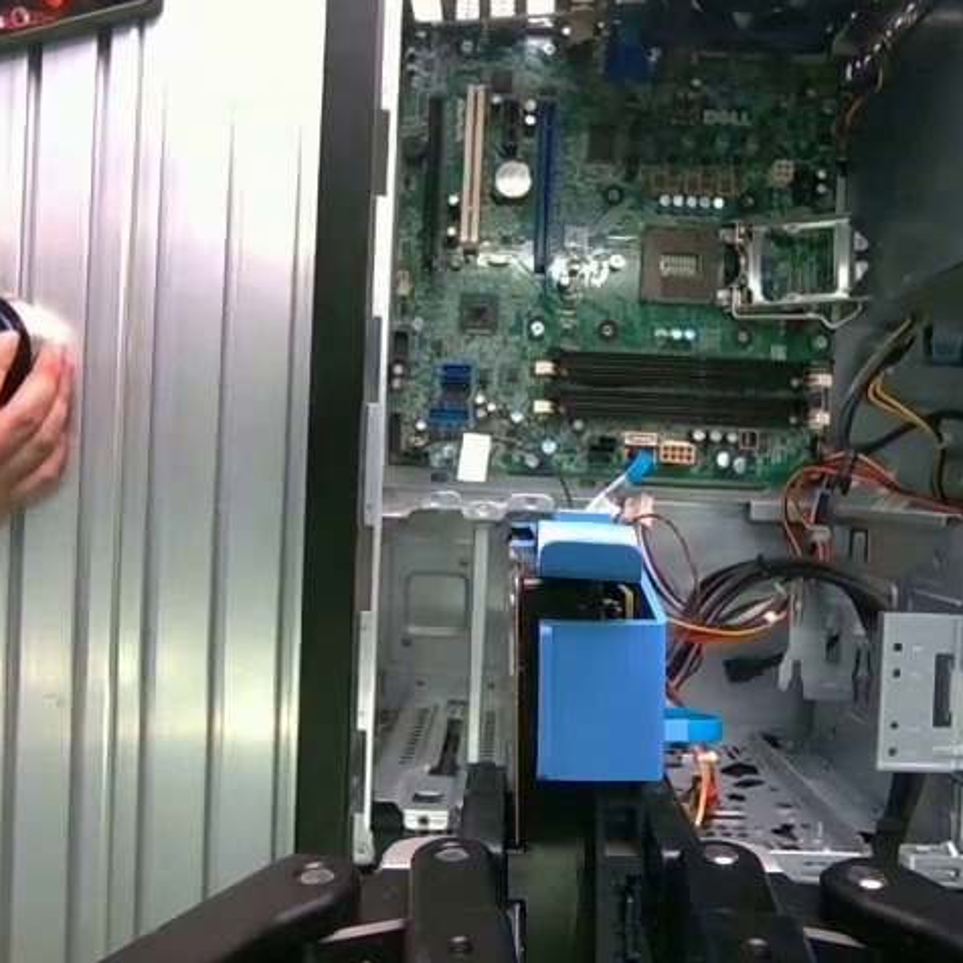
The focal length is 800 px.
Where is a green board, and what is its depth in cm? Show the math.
Position in the image: (666, 158)
Endpoints: (603, 476), (622, 82)
Span in the image = sqrt((622 - 603)**2 + (476 - 82)**2) = 394 px
Actual span ~ 21.9 cm
Distance from the camera = focal length * actual span / span in the image = 800 * 21.9 / 394 = 44.5 cm
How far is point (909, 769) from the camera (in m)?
0.301
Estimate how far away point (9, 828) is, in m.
0.460
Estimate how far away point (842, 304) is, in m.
0.426
